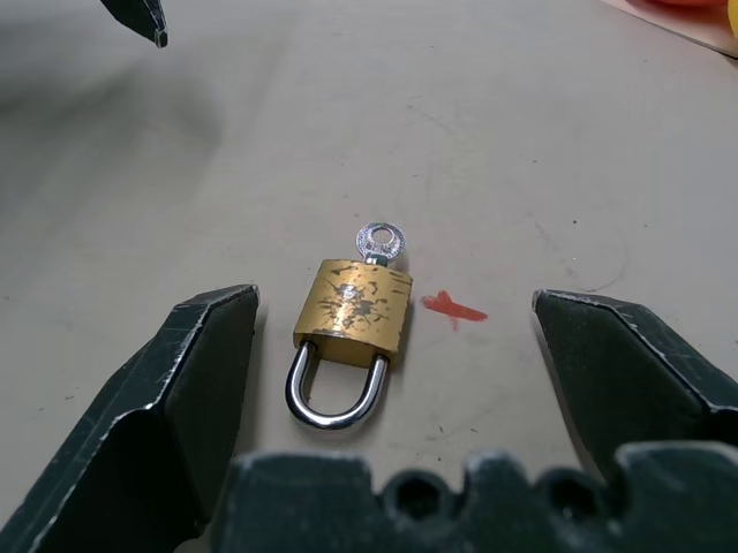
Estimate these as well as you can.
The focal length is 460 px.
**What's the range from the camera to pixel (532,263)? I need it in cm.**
roughly 12.5cm

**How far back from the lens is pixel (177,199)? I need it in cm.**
roughly 13.6cm

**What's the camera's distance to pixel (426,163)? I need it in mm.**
roughly 154mm

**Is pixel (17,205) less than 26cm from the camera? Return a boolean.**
true

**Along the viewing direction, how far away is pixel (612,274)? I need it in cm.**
roughly 12.3cm

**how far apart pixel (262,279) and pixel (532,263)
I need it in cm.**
roughly 7.3cm

